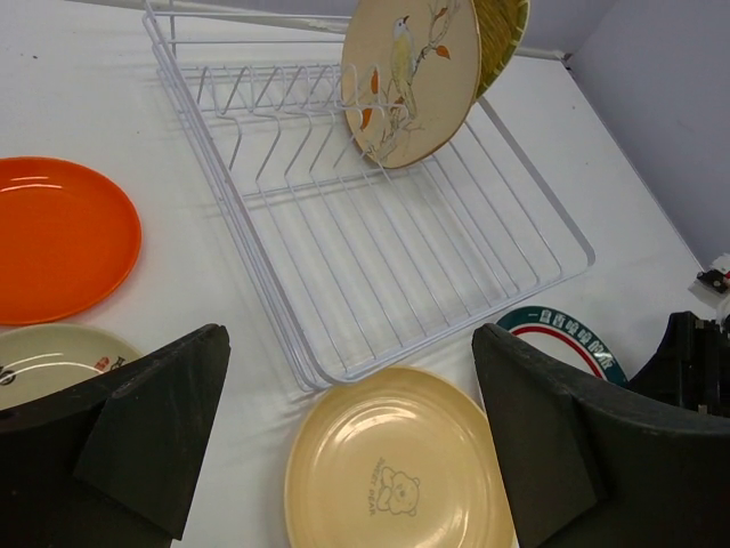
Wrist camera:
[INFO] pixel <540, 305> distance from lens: 52.8 cm
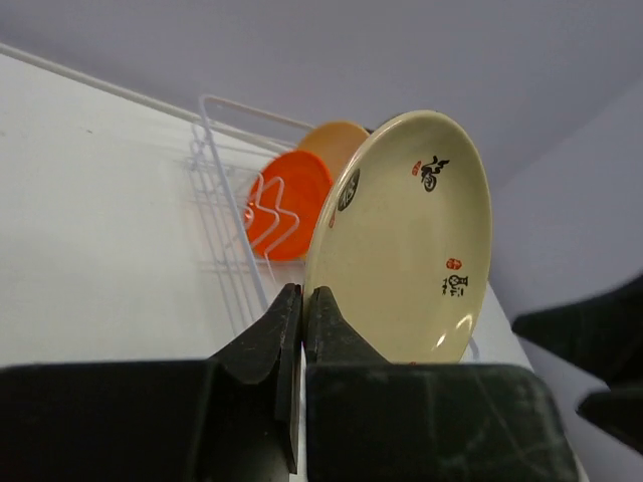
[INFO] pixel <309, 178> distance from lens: 50.0 cm
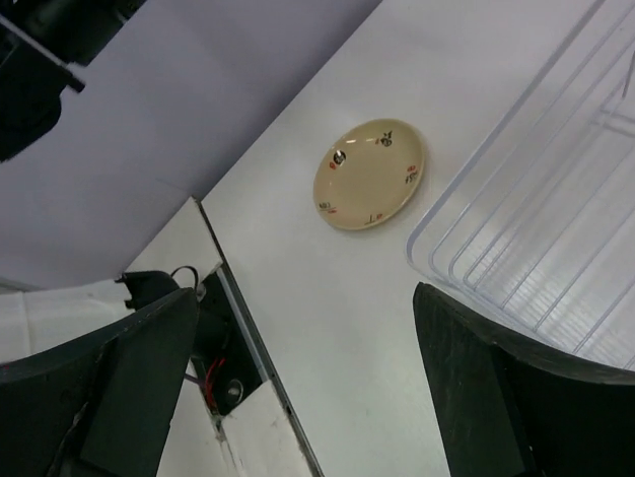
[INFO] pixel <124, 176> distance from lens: 65.2 cm
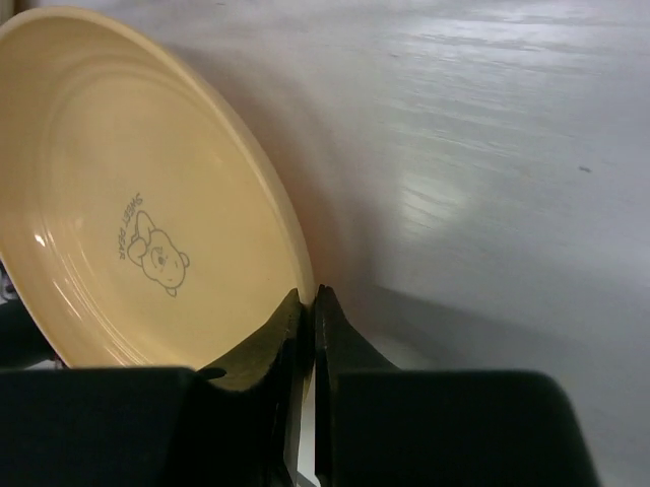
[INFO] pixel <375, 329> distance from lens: 14.9 cm
